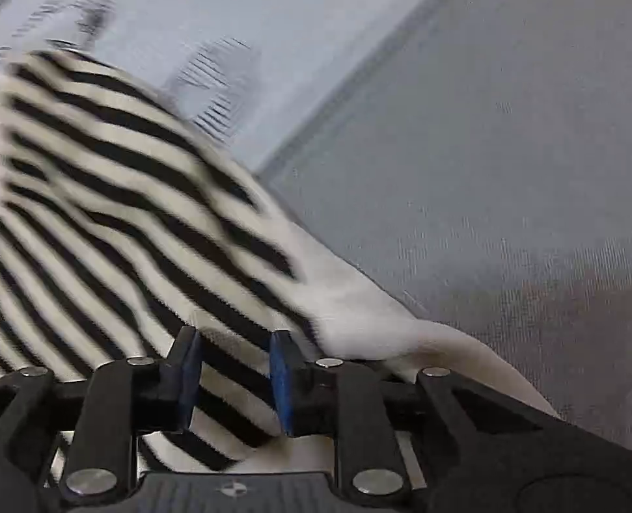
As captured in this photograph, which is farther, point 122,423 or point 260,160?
point 260,160

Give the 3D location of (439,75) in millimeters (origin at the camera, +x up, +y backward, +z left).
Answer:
(79, -202, -57)

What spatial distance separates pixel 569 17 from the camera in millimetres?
194

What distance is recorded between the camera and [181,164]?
7.25 inches

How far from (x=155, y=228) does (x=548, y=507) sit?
0.17 meters

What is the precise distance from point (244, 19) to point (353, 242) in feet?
0.46

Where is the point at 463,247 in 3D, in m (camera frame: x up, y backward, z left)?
(0.003, -0.179, -0.056)

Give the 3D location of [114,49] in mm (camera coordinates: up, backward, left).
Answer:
(125, -258, 119)

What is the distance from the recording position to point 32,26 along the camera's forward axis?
11.54 inches

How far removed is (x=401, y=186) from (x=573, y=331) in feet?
0.29

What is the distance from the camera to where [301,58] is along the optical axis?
0.728 ft

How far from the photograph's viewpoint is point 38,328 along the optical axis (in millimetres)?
197

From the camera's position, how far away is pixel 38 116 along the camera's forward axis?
0.665ft

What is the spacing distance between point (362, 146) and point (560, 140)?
85mm

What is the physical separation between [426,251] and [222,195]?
0.08 meters

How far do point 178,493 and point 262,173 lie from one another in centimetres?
16.7

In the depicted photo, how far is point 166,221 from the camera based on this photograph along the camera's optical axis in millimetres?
184

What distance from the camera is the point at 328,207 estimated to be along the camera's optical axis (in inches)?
7.74

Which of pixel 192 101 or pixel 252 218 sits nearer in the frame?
pixel 252 218

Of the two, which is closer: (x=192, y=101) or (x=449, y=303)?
(x=449, y=303)

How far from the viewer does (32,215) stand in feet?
0.72

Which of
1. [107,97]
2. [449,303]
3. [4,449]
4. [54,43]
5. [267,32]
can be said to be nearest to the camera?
[4,449]

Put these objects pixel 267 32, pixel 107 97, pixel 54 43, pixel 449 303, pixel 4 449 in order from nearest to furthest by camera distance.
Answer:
1. pixel 4 449
2. pixel 449 303
3. pixel 107 97
4. pixel 267 32
5. pixel 54 43
